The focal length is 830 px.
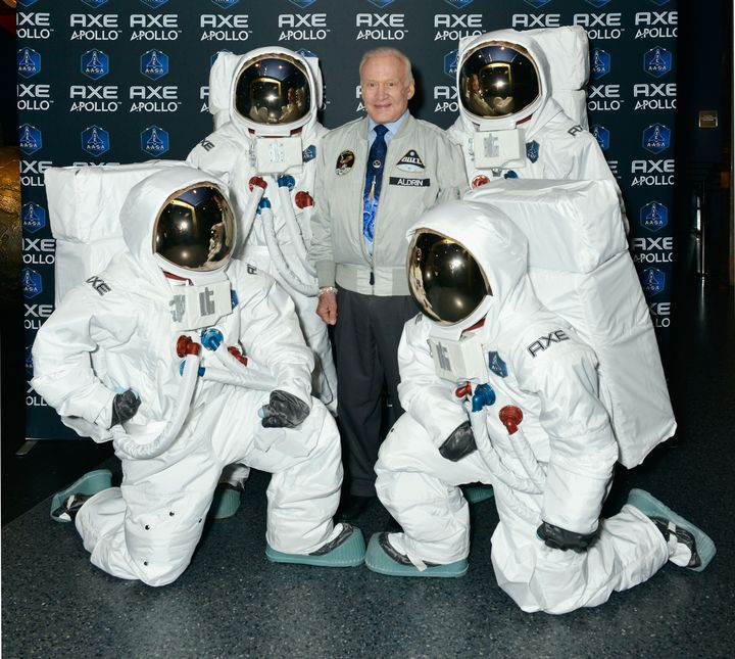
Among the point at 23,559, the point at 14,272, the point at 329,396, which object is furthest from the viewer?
the point at 14,272

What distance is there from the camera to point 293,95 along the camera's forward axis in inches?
118

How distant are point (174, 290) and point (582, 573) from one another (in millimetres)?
1376

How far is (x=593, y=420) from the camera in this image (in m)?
2.07

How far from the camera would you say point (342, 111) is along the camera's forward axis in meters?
3.59

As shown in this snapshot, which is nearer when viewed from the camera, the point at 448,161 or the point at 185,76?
the point at 448,161

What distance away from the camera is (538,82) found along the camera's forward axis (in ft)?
9.32

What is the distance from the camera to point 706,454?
348 cm

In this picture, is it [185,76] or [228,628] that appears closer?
[228,628]

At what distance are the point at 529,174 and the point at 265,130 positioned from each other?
96 cm

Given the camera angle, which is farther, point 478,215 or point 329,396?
point 329,396

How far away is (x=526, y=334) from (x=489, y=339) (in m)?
0.11

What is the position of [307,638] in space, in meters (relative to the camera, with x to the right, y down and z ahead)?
(-0.16, 0.81, 2.17)

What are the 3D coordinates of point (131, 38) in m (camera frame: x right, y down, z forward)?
(-1.01, -1.25, 3.56)

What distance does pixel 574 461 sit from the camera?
2.09 meters

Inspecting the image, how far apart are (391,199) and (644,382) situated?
1000 mm

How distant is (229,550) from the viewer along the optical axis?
2.69 meters

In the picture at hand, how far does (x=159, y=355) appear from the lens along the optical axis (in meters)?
2.41

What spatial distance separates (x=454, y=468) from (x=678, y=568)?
2.51ft

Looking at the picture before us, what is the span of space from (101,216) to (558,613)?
187 cm

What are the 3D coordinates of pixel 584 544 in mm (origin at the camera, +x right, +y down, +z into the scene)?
(555, 548, 2119)

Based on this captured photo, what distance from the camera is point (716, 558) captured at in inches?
101

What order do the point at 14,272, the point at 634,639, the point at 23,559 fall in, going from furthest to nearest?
the point at 14,272, the point at 23,559, the point at 634,639
